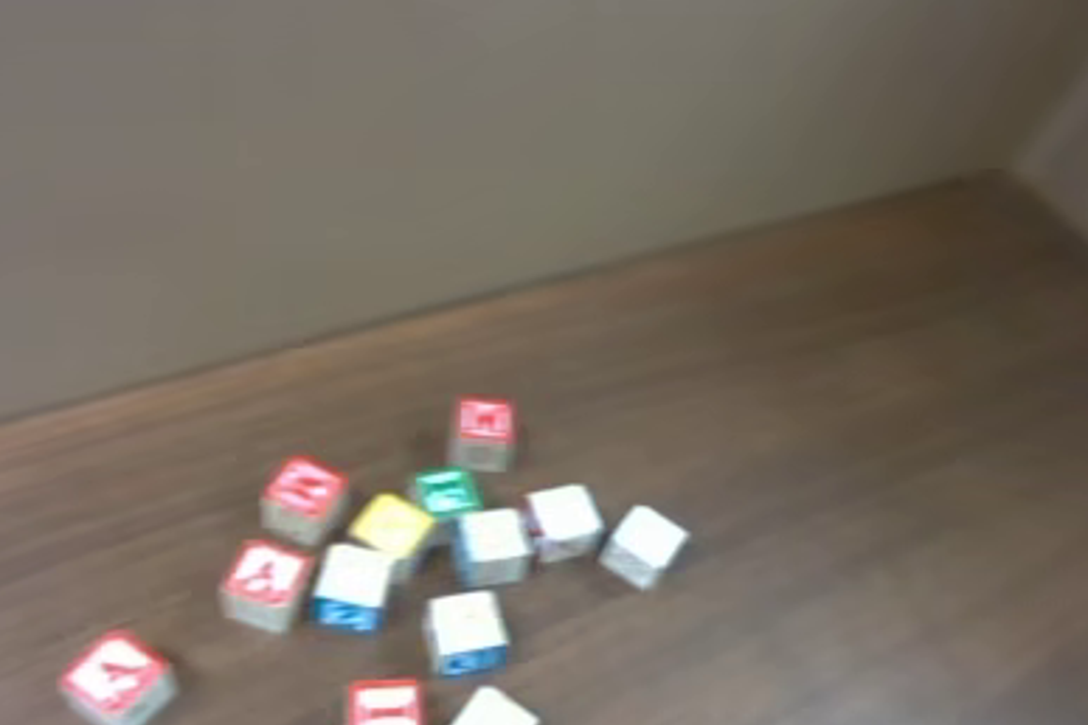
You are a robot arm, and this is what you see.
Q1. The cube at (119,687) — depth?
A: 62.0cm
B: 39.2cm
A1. B: 39.2cm

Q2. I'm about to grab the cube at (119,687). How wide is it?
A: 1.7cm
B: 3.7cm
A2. B: 3.7cm

